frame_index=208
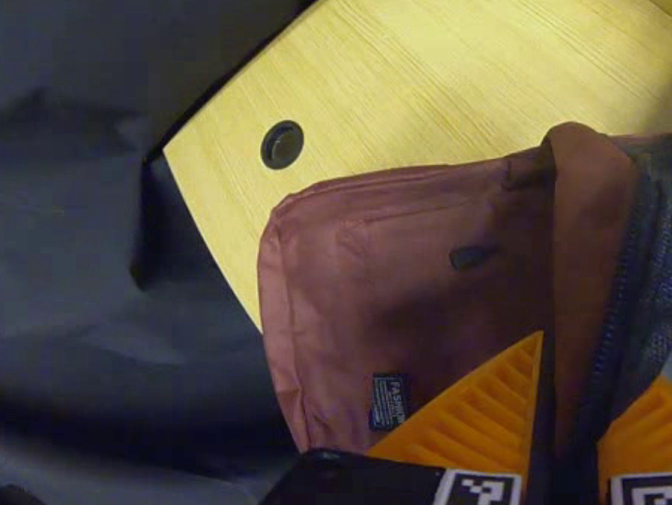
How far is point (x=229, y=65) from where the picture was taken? Approximately 53.2 centimeters.
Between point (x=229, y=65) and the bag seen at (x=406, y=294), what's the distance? My estimate is 38.0 centimeters.
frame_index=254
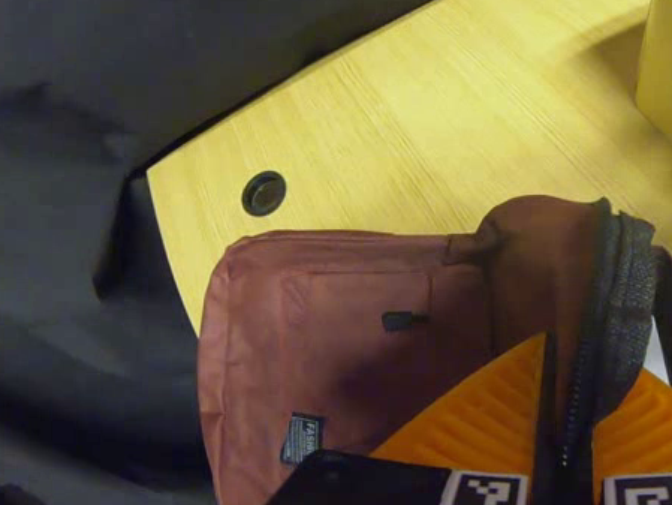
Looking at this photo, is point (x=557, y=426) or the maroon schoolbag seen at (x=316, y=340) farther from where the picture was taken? Probably the maroon schoolbag seen at (x=316, y=340).
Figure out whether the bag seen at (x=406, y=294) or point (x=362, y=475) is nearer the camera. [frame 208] That's point (x=362, y=475).
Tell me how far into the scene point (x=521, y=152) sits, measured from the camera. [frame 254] That's 42.7 centimeters.
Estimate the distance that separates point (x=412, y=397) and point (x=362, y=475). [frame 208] Around 26.8 centimeters.
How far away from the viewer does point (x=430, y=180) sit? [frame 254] I'd say 45.6 centimeters.
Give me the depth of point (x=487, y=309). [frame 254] Point (x=487, y=309) sits about 34.7 centimeters away.
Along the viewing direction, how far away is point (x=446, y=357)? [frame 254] Depth: 34.8 centimeters.
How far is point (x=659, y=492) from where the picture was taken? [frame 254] The camera is 6.0 centimeters from point (x=659, y=492).
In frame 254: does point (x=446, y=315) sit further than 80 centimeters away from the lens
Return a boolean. false
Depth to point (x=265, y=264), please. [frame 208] That's 38.9 centimeters.
